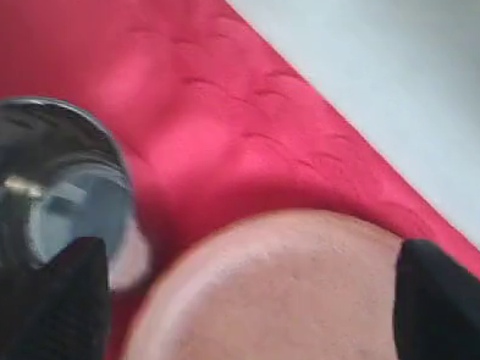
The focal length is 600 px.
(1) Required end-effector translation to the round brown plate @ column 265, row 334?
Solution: right by 6 millimetres; down by 93 millimetres; forward by 95 millimetres
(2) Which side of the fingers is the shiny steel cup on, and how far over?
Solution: left by 86 millimetres
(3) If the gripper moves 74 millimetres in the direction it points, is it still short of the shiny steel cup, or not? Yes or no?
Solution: yes
